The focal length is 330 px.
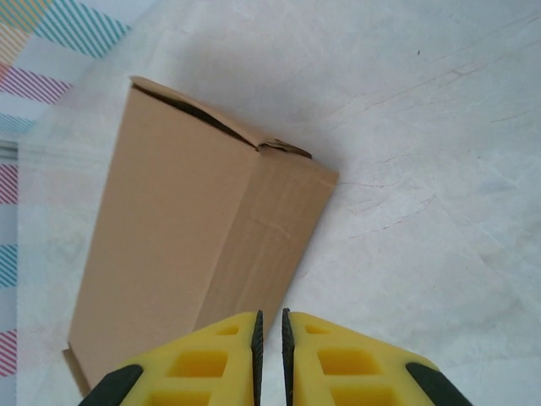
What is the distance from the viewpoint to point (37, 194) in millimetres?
585

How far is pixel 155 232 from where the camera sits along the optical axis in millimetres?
242

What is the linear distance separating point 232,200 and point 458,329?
13.4 centimetres

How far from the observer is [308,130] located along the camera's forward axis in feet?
0.732

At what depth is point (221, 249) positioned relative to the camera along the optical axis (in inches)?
7.72

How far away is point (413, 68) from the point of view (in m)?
0.180

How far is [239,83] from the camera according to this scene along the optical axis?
268 mm

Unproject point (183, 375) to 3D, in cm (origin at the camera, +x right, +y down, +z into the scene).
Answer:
(-1.8, 3.6, 7.0)

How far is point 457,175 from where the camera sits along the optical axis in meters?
0.165

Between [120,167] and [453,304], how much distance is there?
0.260 m

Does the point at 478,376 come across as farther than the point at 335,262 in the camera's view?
No

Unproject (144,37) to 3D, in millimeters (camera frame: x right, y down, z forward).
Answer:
(-135, -185, 365)

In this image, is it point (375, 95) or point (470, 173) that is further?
point (375, 95)

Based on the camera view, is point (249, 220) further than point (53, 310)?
No

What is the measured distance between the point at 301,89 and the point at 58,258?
0.474m

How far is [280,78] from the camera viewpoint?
0.790ft

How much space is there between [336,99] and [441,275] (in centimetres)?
12.0
